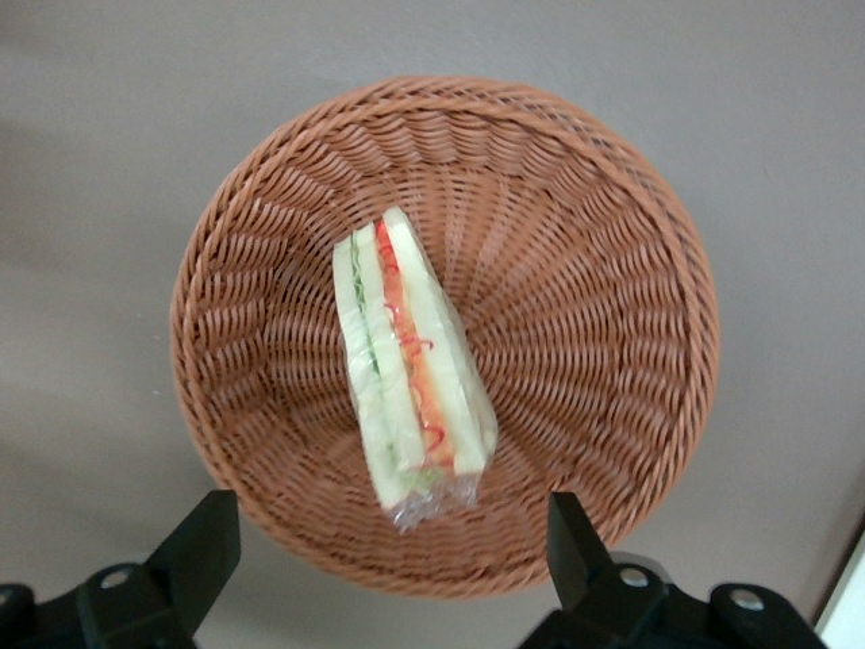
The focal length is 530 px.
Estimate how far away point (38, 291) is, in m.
0.33
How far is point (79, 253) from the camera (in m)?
0.32
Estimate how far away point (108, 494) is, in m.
0.37
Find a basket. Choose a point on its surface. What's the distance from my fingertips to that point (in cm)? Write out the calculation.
Where the fingertips would meet: at (397, 499), depth: about 16.3 cm
Basket: at (565, 253), depth: about 30.3 cm
Forward = object depth - fingertip depth = 30.3 - 16.3 = 14.0 cm
Right of the fingertips: about 8.7 cm
Down from the fingertips: about -9.8 cm
Total distance = sqrt(forward^2 + right^2 + down^2) = sqrt(14.0^2 + 8.7^2 + (-9.8)^2) = 19.2 cm
